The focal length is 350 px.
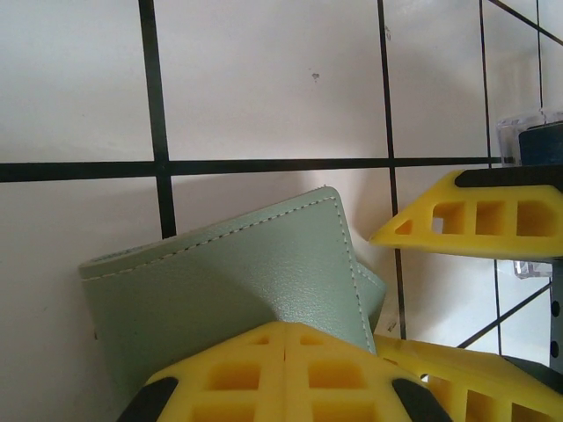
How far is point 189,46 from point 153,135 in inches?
1.09

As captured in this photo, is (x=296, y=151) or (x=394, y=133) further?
(x=394, y=133)

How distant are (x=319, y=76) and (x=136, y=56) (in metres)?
0.064

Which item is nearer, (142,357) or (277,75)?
(142,357)

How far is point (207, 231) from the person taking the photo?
8.1cm

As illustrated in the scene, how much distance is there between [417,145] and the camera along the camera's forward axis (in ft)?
0.532

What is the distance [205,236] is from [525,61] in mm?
281

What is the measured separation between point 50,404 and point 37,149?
5.6 centimetres

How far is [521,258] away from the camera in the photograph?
111 millimetres

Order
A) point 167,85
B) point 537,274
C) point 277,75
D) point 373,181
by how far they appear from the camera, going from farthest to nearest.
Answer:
1. point 537,274
2. point 373,181
3. point 277,75
4. point 167,85

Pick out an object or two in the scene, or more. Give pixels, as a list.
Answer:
- clear box (508,141)

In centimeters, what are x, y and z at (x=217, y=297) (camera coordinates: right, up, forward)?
(-1.4, -2.0, 8.1)

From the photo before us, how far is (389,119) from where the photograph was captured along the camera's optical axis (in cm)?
14.9

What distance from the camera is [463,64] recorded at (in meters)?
0.191

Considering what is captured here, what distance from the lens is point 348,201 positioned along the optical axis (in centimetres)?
13.3

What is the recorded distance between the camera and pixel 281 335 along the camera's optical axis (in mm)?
82

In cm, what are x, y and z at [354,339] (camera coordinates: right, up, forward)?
(2.3, -3.9, 10.7)

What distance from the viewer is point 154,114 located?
0.089 metres
